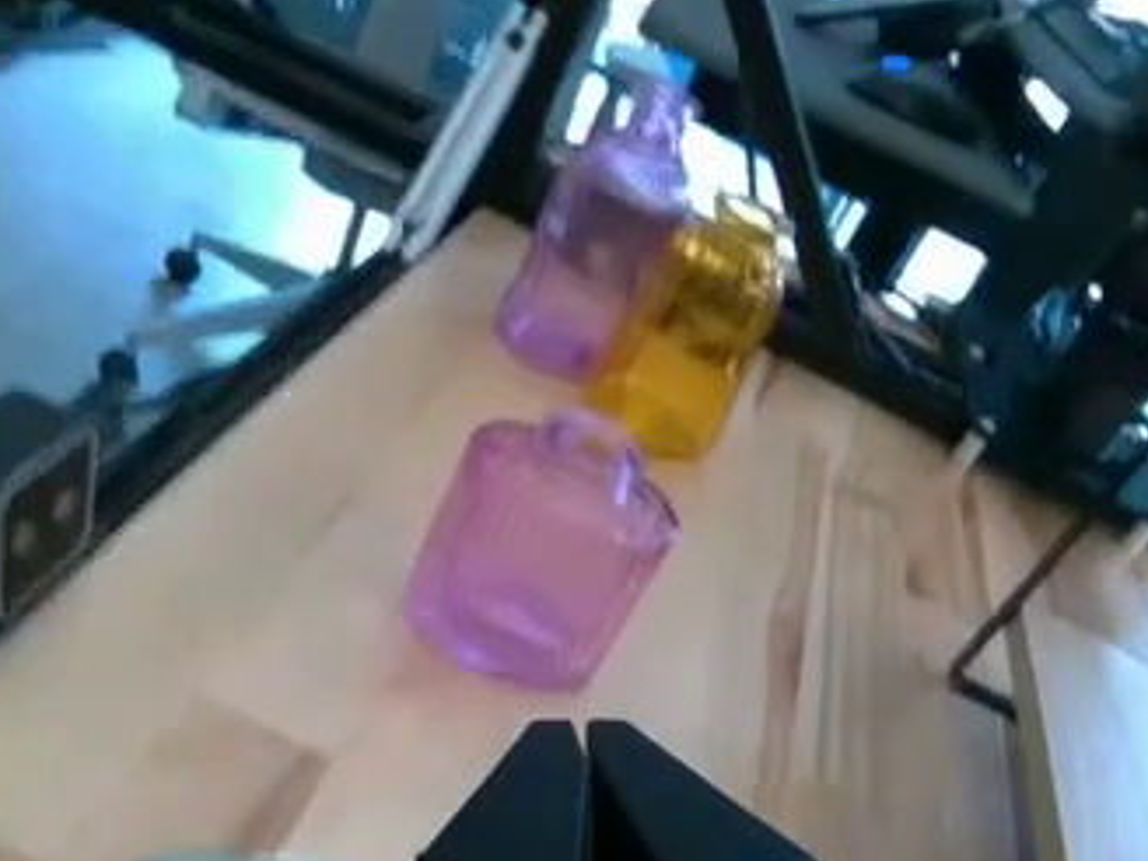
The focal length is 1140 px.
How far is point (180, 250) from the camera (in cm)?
221.6
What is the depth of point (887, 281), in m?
0.76
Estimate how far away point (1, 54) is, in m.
2.63
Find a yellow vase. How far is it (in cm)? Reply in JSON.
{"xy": [712, 292], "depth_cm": 48.1}
